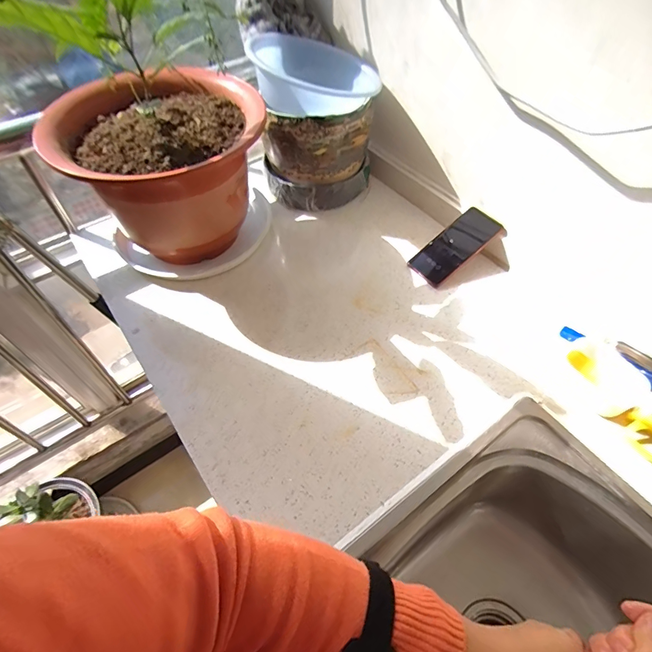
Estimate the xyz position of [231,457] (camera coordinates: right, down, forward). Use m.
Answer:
(-0.122, 0.170, 0.516)

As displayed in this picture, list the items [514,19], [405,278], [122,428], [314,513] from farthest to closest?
1. [122,428]
2. [405,278]
3. [514,19]
4. [314,513]

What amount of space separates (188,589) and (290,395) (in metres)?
0.344

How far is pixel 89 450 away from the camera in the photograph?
120.4 centimetres

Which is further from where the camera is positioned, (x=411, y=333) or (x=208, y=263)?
(x=208, y=263)

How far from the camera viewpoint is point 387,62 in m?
0.712

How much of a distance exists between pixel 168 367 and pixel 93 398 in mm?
786

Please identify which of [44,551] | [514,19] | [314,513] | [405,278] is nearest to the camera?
[44,551]

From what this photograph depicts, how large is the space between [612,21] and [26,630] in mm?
716

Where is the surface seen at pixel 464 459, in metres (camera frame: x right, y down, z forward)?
(0.176, 0.169, 0.508)

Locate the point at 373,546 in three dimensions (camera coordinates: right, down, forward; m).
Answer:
(0.054, 0.252, 0.457)

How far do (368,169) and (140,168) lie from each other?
44.8cm

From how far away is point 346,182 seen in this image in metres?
0.778

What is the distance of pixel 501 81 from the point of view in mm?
578

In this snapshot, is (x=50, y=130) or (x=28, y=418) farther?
(x=28, y=418)

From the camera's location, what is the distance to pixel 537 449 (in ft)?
1.705

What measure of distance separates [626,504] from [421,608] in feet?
1.174

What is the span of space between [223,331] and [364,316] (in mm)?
226

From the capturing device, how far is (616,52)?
465 millimetres

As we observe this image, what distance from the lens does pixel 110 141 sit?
58.8cm

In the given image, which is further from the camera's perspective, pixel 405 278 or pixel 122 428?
pixel 122 428

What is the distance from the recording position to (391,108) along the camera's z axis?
0.753 meters

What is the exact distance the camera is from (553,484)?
1.734 ft
